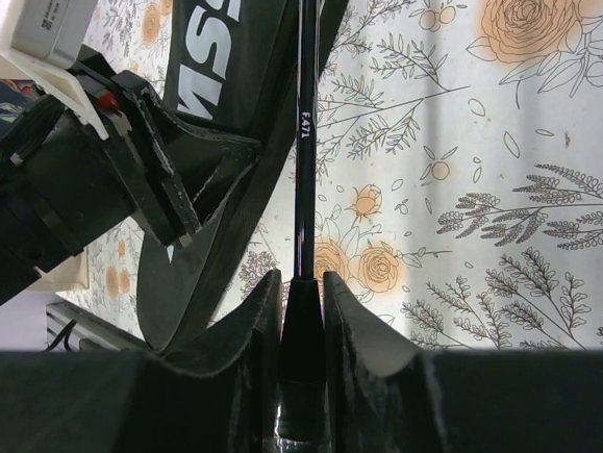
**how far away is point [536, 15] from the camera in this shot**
171 mm from the camera.

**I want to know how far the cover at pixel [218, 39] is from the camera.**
Roughly 308 mm from the viewpoint.

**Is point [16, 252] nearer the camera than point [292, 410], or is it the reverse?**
Point [292, 410] is closest.

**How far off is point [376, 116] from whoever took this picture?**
About 229 mm from the camera.

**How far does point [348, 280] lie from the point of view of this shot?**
It's 247 mm away.

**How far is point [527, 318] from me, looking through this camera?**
177 mm or so.

